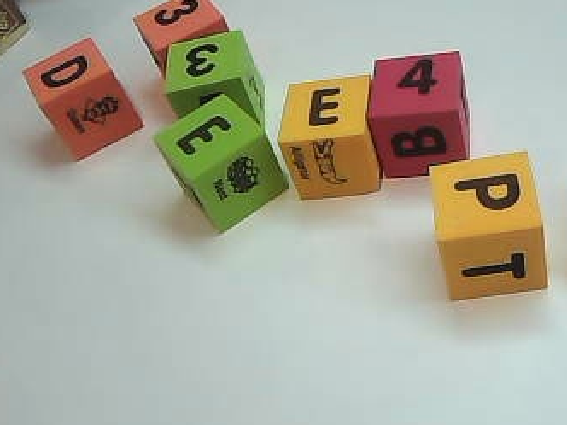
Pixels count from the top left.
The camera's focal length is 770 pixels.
**How far away does the surface at (24, 333) sit from the point where this was shot? Roughly is fine.**
46 centimeters

**What depth does the camera see the surface at (479, 258) at? Roughly is fine.**
37 centimeters

**What depth would a depth sensor at the camera report for the surface at (342, 203)? Roughly is fine.**
46 centimeters

